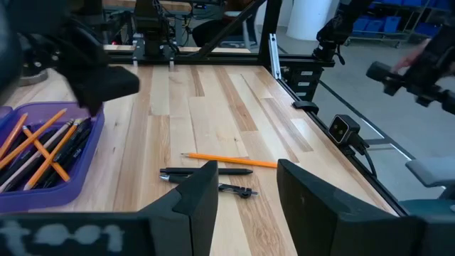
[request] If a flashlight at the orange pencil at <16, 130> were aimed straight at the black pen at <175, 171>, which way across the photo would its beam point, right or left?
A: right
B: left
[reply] A
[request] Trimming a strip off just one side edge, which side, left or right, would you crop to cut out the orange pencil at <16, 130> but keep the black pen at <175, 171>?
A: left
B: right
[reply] A
